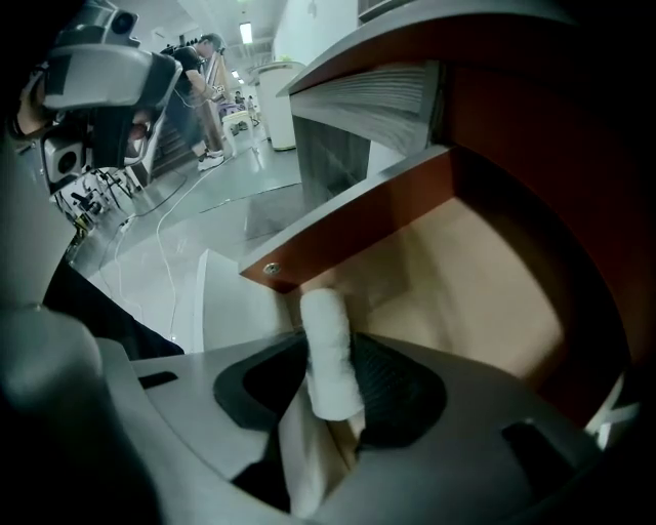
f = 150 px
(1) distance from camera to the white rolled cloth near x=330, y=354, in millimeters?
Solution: 91
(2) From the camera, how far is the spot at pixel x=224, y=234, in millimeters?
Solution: 793
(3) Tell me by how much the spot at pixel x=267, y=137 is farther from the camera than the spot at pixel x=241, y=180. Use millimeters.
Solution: 491
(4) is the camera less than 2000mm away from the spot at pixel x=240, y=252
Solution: yes
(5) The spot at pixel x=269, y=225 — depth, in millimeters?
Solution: 844
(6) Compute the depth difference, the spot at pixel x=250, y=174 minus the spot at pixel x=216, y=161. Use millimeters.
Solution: -244
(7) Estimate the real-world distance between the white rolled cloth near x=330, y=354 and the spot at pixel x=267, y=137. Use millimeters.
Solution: 2224
